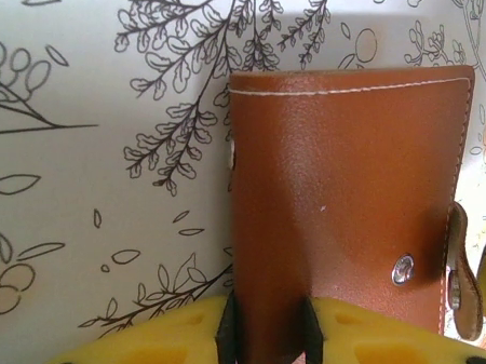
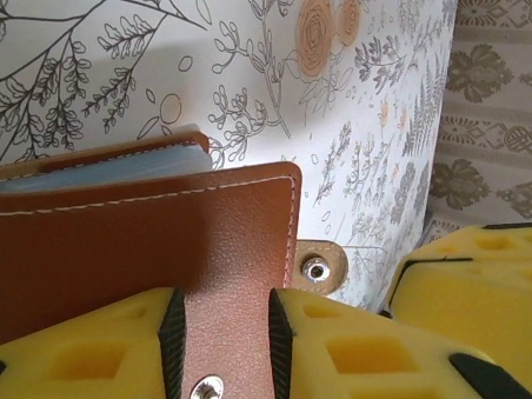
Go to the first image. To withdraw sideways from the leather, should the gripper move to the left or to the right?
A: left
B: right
A
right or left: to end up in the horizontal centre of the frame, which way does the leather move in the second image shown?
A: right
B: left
A
